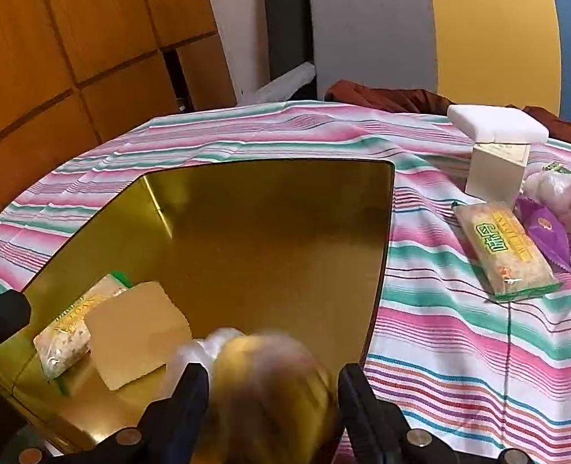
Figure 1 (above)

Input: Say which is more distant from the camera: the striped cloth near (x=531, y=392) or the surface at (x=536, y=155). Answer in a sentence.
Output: Of the striped cloth near (x=531, y=392) and the surface at (x=536, y=155), the more distant from the viewpoint is the surface at (x=536, y=155).
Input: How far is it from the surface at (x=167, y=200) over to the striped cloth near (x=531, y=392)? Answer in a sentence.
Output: Measured point to point, the surface at (x=167, y=200) and the striped cloth near (x=531, y=392) are 38.5 cm apart.
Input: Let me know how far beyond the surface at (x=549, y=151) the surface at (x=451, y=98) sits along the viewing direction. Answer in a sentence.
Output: The extra depth of the surface at (x=451, y=98) over the surface at (x=549, y=151) is 49.7 cm.
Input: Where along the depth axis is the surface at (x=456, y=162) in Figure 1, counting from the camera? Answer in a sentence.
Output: The surface at (x=456, y=162) in Figure 1 appears at a camera distance of 34.7 cm.
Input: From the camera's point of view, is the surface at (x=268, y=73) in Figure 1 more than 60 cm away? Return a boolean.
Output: true
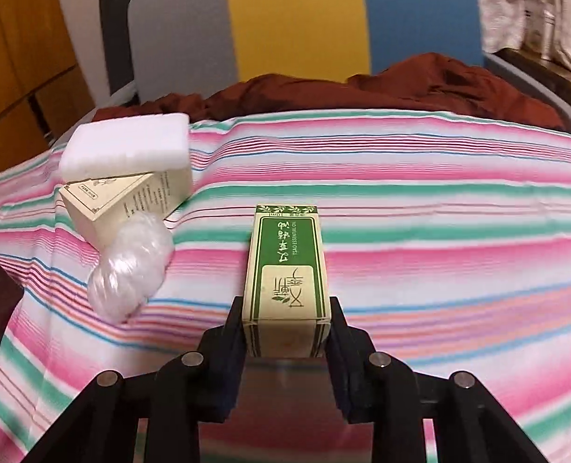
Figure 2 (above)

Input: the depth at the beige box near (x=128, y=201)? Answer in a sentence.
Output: The beige box near (x=128, y=201) lies at roughly 16.8 cm from the camera.
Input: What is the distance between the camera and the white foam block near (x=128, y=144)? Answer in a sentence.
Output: The range from the camera to the white foam block near (x=128, y=144) is 16.9 cm.
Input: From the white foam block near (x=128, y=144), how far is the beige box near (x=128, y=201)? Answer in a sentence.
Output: Going straight from the white foam block near (x=128, y=144) to the beige box near (x=128, y=201) covers 4.0 cm.
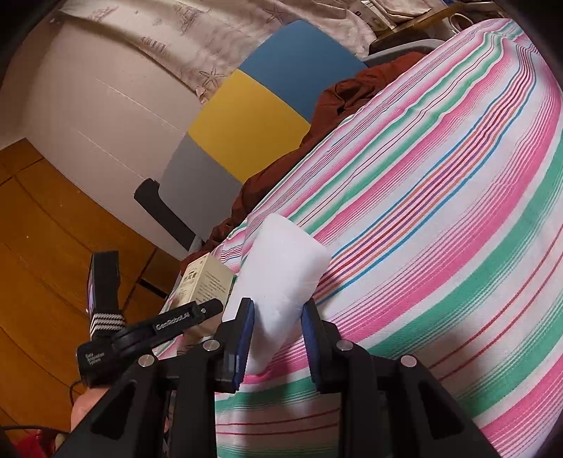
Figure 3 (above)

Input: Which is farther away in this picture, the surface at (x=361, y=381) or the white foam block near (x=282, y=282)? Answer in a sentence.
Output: Of the surface at (x=361, y=381) and the white foam block near (x=282, y=282), the more distant from the viewpoint is the white foam block near (x=282, y=282).
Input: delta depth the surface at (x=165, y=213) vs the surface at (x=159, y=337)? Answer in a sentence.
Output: The depth gap between the surface at (x=159, y=337) and the farther surface at (x=165, y=213) is 97.5 cm.
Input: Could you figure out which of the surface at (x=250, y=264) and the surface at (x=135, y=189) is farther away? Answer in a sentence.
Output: Ranking the surface at (x=250, y=264) and the surface at (x=135, y=189) by depth, the farther comes out as the surface at (x=135, y=189).
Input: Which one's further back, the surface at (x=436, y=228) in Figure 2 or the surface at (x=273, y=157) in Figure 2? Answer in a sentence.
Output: In terms of distance to the camera, between the surface at (x=436, y=228) in Figure 2 and the surface at (x=273, y=157) in Figure 2 the larger belongs to the surface at (x=273, y=157) in Figure 2.
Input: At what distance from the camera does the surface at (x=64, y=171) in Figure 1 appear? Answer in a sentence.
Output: Looking through the camera, the surface at (x=64, y=171) in Figure 1 is about 64.6 cm away.
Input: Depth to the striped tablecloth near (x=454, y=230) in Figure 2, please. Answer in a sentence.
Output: The striped tablecloth near (x=454, y=230) in Figure 2 sits 16.8 cm from the camera.
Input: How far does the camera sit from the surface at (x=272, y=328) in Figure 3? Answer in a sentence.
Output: The surface at (x=272, y=328) in Figure 3 lies at roughly 11.7 cm from the camera.
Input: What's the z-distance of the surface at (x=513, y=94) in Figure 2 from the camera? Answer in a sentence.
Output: The surface at (x=513, y=94) in Figure 2 sits 39.2 cm from the camera.
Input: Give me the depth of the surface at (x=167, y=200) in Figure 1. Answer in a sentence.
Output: The photo places the surface at (x=167, y=200) in Figure 1 at a depth of 37.7 cm.
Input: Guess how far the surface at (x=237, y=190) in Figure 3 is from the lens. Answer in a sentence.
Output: Along the camera's viewing axis, the surface at (x=237, y=190) in Figure 3 is 90.7 cm out.
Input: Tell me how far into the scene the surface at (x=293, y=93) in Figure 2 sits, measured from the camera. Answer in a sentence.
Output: Looking through the camera, the surface at (x=293, y=93) in Figure 2 is about 31.9 cm away.
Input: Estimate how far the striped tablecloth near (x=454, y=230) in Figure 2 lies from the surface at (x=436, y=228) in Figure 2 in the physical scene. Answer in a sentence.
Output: Measured in 3D, the distance from the surface at (x=436, y=228) in Figure 2 to the striped tablecloth near (x=454, y=230) in Figure 2 is 1.3 cm.
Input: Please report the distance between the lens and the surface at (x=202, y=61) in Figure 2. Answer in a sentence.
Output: From the lens, the surface at (x=202, y=61) in Figure 2 is about 73.0 cm away.
